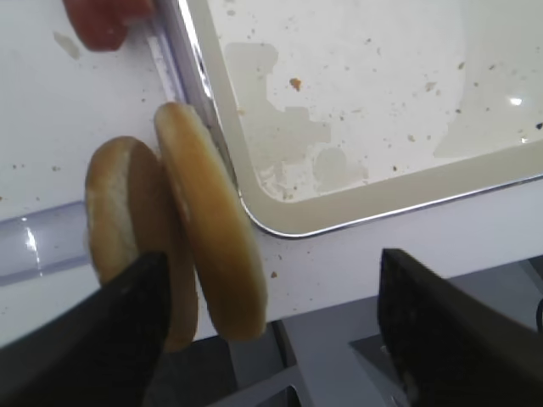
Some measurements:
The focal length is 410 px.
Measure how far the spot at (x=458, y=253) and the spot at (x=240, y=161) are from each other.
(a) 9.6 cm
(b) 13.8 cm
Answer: b
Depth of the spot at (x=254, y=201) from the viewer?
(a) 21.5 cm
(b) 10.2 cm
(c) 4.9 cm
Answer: a
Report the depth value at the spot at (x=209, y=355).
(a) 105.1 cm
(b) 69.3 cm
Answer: a
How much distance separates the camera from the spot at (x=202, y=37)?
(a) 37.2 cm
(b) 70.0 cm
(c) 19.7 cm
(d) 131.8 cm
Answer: c
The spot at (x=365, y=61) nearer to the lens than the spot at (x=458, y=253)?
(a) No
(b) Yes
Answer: b
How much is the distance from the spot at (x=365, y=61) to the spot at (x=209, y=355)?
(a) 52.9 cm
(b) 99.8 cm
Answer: b
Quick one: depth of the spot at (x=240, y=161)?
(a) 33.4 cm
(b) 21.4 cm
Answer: b
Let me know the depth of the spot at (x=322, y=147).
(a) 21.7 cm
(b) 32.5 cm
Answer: a
